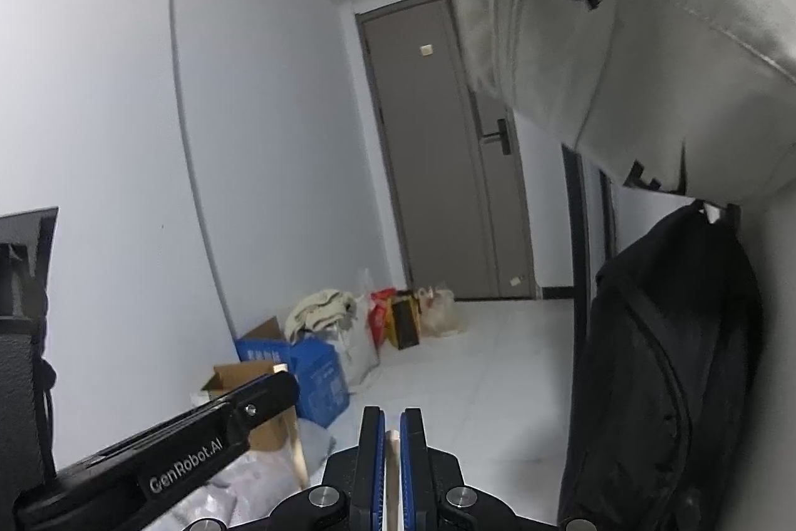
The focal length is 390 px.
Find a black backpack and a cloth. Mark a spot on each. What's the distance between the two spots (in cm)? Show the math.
Black backpack: at (669, 357), depth ≈ 20.6 cm
Cloth: at (328, 306), depth ≈ 139.9 cm
Difference in the image plane ≈ 42.5 cm
Depth difference = 139.9 − 20.6 = 119.3 cm
Distance = √(difference in the image plane² + depth difference²) = √(42.5² + 119.3²) = 126.6 cm
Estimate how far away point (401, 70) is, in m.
2.037
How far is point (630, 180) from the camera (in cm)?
19.0
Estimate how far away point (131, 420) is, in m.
0.896
